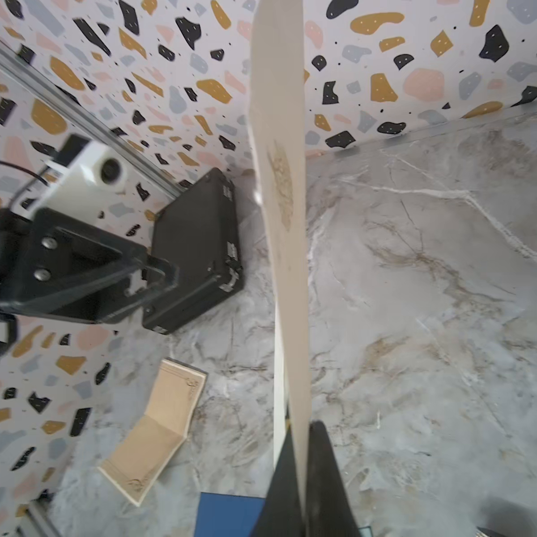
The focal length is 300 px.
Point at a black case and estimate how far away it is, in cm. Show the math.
Pixel: (194, 237)
Edges: (190, 320), (208, 172)
Apparent size = sqrt((208 - 190)**2 + (320 - 172)**2) = 149 px
Real size ~ 30.2 cm
Distance = focal length * real size / apparent size = 300 * 30.2 / 149 = 60.8 cm
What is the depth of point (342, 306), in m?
0.427
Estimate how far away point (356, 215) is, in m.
0.485
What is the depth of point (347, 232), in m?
0.479
